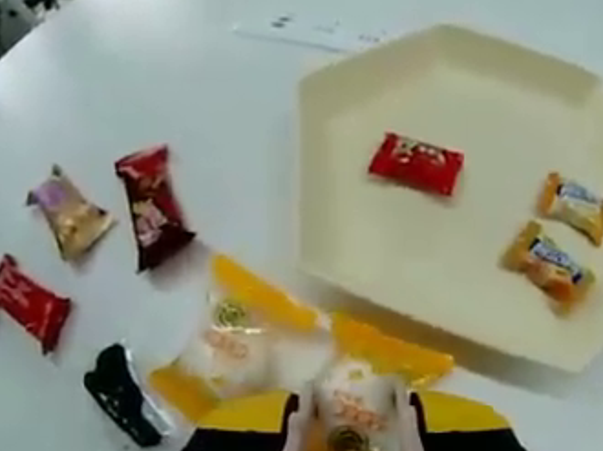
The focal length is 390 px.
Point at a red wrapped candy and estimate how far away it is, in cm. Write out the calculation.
Pixel: (415, 161)
Edges: (374, 152), (457, 176)
Span in pixels = √((457 - 374)² + (176 - 152)²) = 86 px
Real span ≈ 4.3 cm
Depth = focal length × real span / span in pixels = 390 × 4.3 / 86 = 19.5 cm
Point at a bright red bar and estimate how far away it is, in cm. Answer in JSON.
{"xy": [31, 304], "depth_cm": 15.3}
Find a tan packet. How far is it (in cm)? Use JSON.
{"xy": [68, 212], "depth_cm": 18.2}
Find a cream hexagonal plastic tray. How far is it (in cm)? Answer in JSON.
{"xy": [485, 192], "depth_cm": 19.2}
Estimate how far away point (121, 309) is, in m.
0.17
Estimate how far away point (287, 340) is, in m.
0.15
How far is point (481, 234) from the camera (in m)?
0.18
